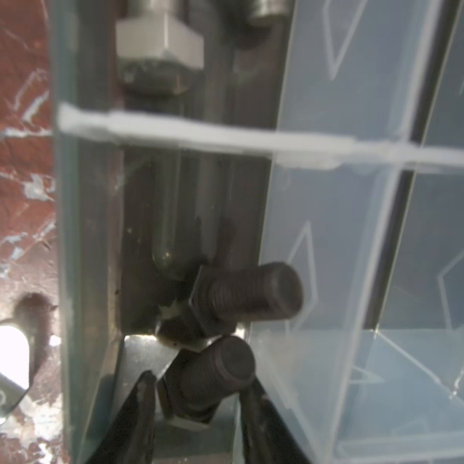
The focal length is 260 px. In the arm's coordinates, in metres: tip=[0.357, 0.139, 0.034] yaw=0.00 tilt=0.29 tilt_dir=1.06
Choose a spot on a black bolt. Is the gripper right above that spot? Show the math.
Black bolt: pixel (220, 372)
Where the gripper would land: (198, 381)
Gap right in the image ~ 0.004 m
Gap up in the image ~ 0.017 m
Image right, in the arm's axes = (cos(yaw), sin(yaw)) = (cos(0.00), sin(0.00)) = (1.000, 0.000)
Image up, in the arm's axes = (-sin(yaw), cos(yaw)) = (0.000, 1.000)
Move = gap right * image right + gap up * image up = 0.004 * (1.000, 0.000) + 0.017 * (0.000, 1.000) = (0.004, 0.017) m
New position = tip + move = (0.357, 0.139) + (0.004, 0.017) = (0.361, 0.156) m
Length of the move = sqrt(0.004**2 + 0.017**2) = 0.017 m
Lined up (within 0.02 m)? 0.017 < 0.02, so yes
